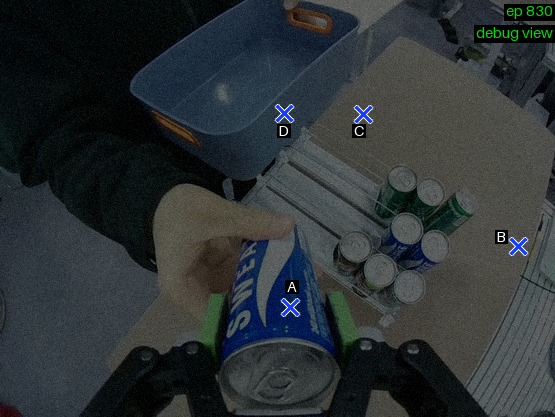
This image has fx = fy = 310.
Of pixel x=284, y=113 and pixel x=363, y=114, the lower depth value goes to pixel x=284, y=113.
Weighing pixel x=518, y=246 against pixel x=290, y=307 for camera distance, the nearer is pixel x=290, y=307.
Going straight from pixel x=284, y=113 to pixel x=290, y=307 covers 25.6 centimetres.
